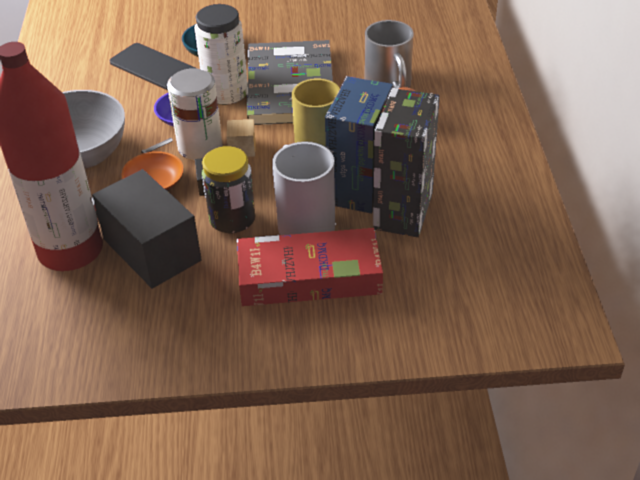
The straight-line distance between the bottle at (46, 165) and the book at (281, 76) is 0.5 m.
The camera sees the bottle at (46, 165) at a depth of 1.1 m.
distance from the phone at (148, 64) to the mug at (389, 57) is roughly 0.4 m
